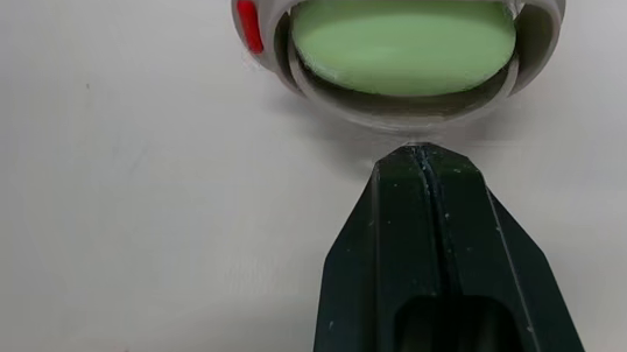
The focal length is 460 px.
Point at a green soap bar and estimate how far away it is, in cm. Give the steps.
Pixel: (373, 46)
Edges: (297, 45), (513, 50)
Apparent size = sqrt((513 - 297)^2 + (50 - 45)^2) = 216 px
Actual size ≈ 4.5 cm
Depth = focal length * actual size / apparent size = 460 * 4.5 / 216 = 9.6 cm
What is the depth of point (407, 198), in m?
0.071
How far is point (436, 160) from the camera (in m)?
0.085
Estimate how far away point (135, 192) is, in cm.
12.4
